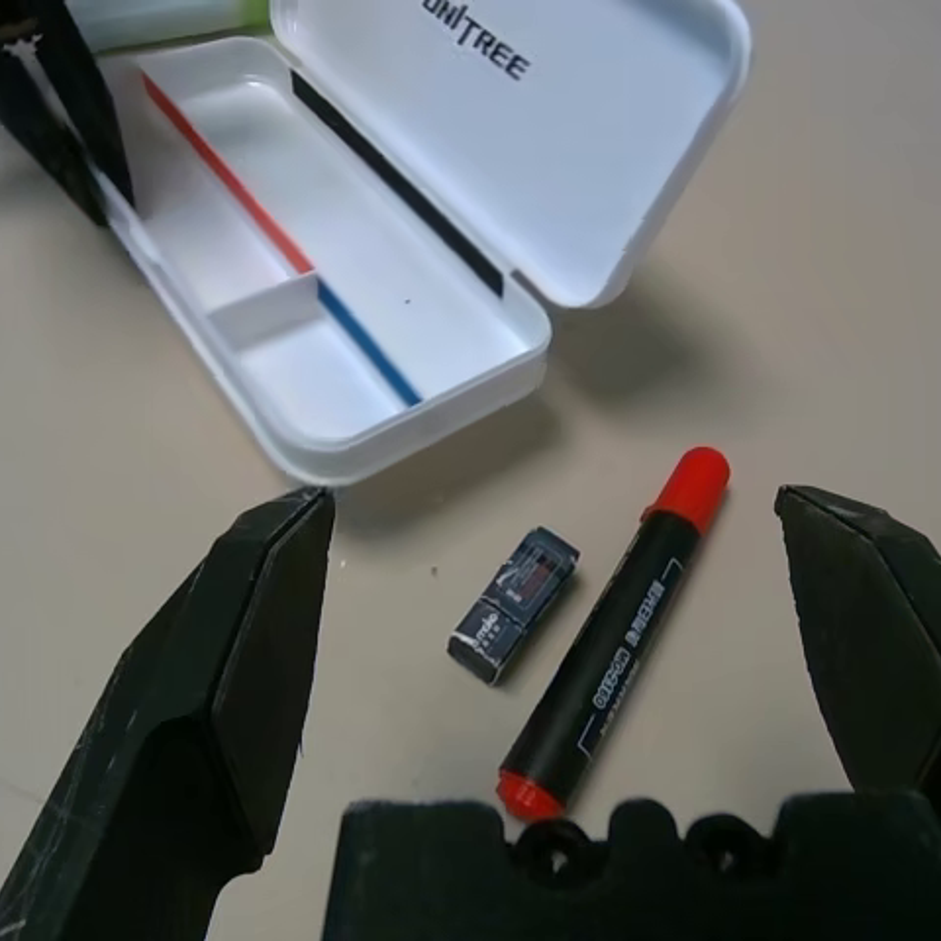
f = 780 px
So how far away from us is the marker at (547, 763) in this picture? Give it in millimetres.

182mm

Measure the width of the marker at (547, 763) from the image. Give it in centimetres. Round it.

2cm

